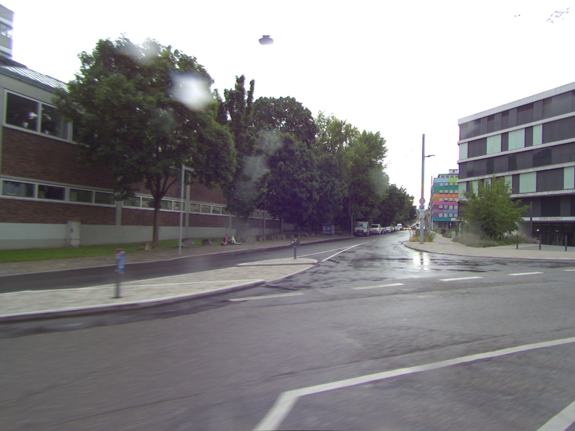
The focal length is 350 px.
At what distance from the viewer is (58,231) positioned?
1991 centimetres

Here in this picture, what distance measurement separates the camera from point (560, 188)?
48583 mm

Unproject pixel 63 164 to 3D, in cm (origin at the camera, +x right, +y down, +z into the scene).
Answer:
(-1239, -272, 2014)

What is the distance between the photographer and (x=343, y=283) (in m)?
8.86

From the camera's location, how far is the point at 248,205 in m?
27.9

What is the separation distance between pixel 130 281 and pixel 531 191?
60.0 metres

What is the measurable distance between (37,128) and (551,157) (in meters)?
61.5

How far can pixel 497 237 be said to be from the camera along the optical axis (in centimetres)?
3108

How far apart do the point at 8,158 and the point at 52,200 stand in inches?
113

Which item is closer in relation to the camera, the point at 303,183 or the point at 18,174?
the point at 18,174

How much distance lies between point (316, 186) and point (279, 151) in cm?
964

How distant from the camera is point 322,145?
2052 inches

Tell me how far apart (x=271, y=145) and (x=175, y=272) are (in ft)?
81.7

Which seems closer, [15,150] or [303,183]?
[15,150]

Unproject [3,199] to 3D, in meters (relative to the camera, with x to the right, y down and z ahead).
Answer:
(-13.49, -0.72, 17.34)

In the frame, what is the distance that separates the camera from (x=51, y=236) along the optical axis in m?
19.6

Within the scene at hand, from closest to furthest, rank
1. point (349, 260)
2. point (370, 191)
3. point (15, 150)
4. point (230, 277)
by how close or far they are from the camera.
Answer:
point (230, 277) < point (349, 260) < point (15, 150) < point (370, 191)

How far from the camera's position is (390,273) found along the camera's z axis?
10613mm

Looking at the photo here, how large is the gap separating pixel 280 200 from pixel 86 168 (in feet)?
57.9

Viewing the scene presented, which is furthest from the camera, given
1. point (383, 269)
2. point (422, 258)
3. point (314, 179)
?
point (314, 179)

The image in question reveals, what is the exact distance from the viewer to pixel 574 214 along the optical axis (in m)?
48.3

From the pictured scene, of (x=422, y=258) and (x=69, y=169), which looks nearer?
(x=69, y=169)

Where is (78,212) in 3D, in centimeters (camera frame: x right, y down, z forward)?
(-1214, -15, 2104)
